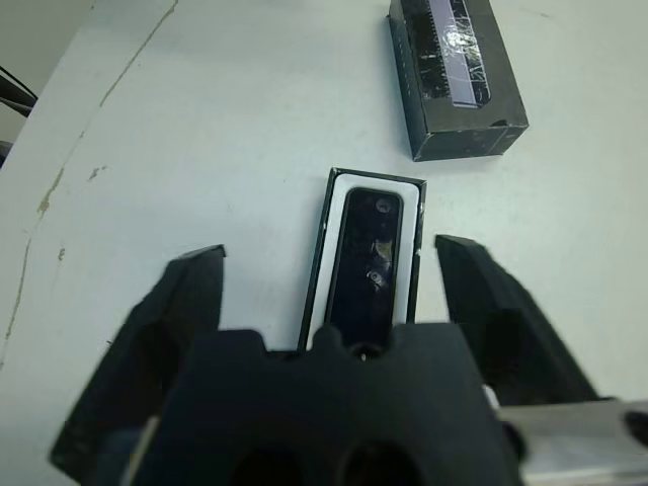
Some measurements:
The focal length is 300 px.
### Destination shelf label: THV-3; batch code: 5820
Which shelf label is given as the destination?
The destination shelf label is THV-3.

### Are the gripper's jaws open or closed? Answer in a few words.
Open

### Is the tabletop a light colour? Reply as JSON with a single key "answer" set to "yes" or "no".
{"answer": "yes"}

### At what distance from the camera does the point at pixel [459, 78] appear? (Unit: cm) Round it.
Around 16 centimetres

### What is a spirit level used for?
A spirit level is used to check whether a surface is perfectly horizontal or vertical.

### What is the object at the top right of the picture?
It is a dark rectangular box with a pale purple and black panel on its top.

